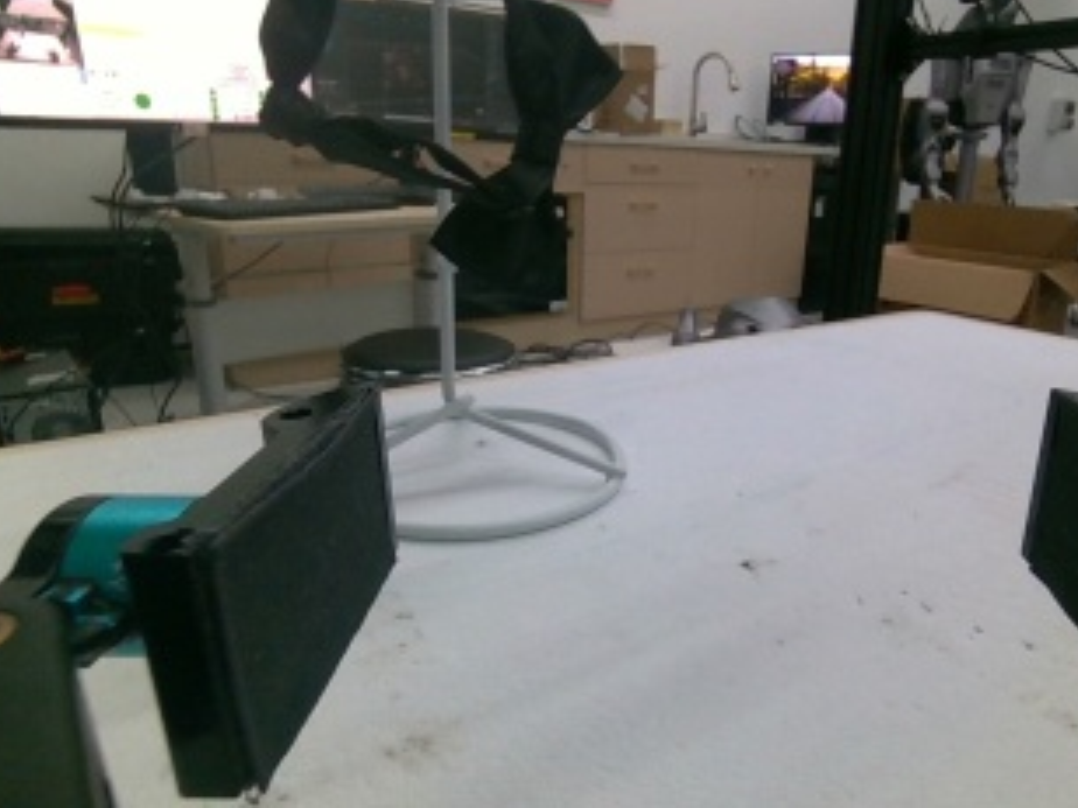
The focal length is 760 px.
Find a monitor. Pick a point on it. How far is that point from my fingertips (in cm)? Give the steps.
Where the fingertips would meet: at (698, 438), depth ≈ 11.4 cm
Monitor: at (806, 78), depth ≈ 392.3 cm
Ahead = object depth - fingertip depth = 392.3 - 11.4 = 380.9 cm
Right of the fingertips ≈ 88.4 cm
Down from the fingertips ≈ -161.4 cm
Straight-line distance = √(ahead² + right² + down²) = √(380.9² + 88.4² + (-161.4)²) = 423.0 cm
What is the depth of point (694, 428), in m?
0.398
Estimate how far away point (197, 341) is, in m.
1.640
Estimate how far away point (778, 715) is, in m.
0.193
